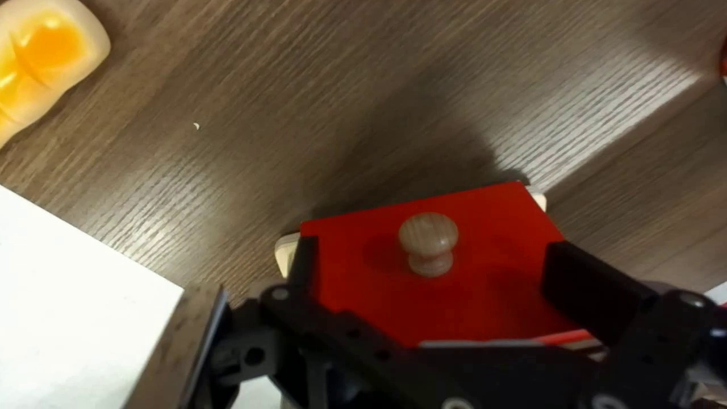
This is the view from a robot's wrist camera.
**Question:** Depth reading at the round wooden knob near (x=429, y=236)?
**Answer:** Close to 17.1 centimetres.

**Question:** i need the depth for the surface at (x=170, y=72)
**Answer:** Roughly 19.2 centimetres from the viewpoint.

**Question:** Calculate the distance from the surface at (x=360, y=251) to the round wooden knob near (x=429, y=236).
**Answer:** I'd say 3.7 centimetres.

